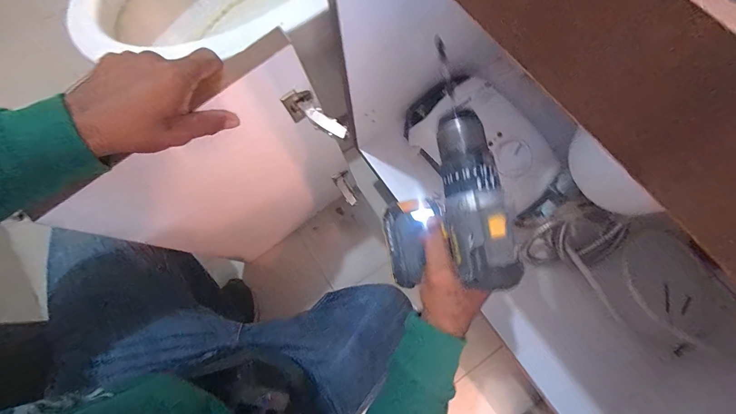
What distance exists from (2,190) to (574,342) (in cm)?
73.2

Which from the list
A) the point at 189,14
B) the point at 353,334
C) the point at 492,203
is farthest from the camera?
the point at 189,14

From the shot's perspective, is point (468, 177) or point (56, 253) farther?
point (56, 253)

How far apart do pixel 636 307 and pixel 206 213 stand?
0.681 metres

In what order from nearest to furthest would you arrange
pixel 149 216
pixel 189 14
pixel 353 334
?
1. pixel 149 216
2. pixel 353 334
3. pixel 189 14

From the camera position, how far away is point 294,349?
537 mm

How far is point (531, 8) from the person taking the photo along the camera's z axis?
157 millimetres

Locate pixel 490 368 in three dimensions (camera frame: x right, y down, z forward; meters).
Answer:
(0.272, 0.360, 0.755)

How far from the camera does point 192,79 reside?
323 millimetres

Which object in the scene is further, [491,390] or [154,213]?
[491,390]

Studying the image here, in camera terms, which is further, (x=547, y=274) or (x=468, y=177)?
(x=547, y=274)

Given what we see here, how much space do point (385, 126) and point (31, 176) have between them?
503mm

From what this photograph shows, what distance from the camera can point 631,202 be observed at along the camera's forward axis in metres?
0.431

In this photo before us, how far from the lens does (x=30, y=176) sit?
0.288 metres

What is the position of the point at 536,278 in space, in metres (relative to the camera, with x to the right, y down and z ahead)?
(0.300, 0.127, 0.603)

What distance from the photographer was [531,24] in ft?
0.526

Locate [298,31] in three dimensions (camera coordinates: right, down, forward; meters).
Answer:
(-0.104, -0.265, 0.510)

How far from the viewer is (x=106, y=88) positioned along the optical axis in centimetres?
29.0

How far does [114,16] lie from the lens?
593 mm

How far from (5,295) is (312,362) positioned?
0.513m

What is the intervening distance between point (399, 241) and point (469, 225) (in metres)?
0.169

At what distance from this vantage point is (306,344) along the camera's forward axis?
544 mm

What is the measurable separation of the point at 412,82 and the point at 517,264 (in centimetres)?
39.5
